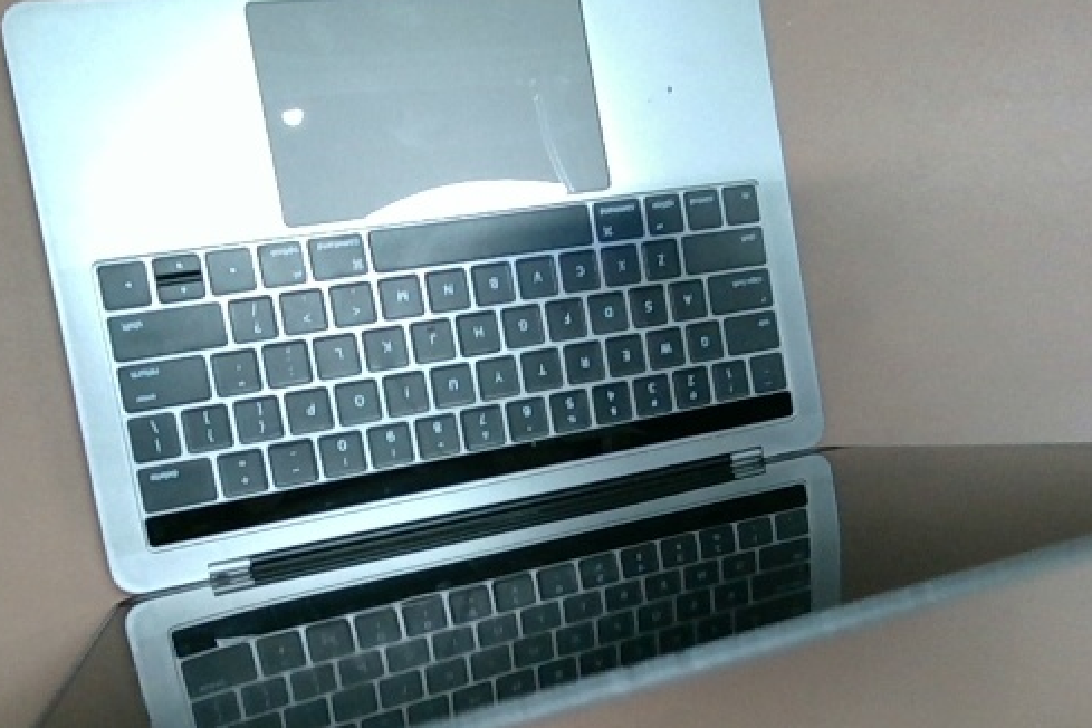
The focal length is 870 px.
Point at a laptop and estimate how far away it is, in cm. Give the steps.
Pixel: (425, 269)
Edges: (59, 314), (788, 193)
Apparent size = sqrt((788 - 59)**2 + (314 - 193)**2) = 739 px
Physical size ~ 30.2 cm
Depth = focal length * physical size / apparent size = 870 * 30.2 / 739 = 35.6 cm
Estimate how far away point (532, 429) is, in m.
0.347
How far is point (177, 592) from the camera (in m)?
0.311
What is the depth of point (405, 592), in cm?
26.1
